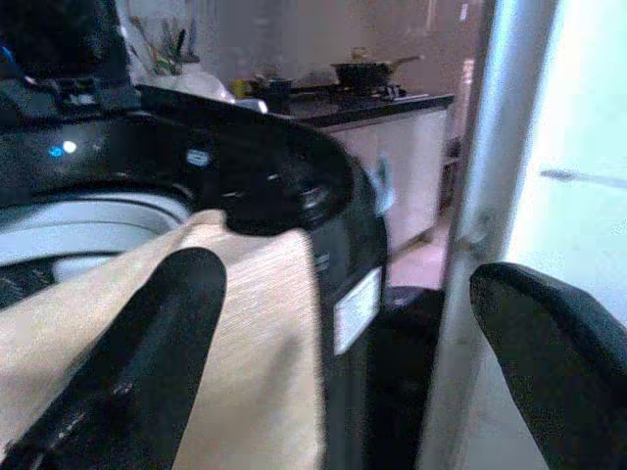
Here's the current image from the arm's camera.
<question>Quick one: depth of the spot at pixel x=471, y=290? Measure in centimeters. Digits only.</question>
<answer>11.0</answer>
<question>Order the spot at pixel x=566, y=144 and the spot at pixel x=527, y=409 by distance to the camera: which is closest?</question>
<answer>spot at pixel x=527, y=409</answer>
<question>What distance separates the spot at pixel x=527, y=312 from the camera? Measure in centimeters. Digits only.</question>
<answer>7.9</answer>
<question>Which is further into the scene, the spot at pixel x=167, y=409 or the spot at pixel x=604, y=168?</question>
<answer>spot at pixel x=604, y=168</answer>
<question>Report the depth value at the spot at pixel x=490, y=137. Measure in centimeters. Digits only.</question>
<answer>31.0</answer>
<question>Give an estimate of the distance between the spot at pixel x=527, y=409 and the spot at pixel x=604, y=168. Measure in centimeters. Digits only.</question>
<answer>25.7</answer>
